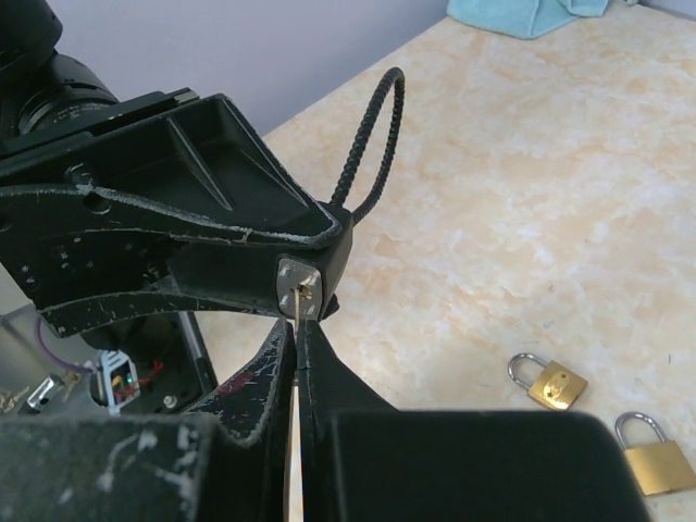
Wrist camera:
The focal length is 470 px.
Sideways move to line up with the padlock near x=659, y=464, please.
a. right by 25.1 cm
b. left by 25.1 cm
a.
How far is the padlock near x=659, y=464 from where the picture was taken?
a. 33.0 cm
b. 92.8 cm
c. 19.7 cm
d. 55.3 cm
a.
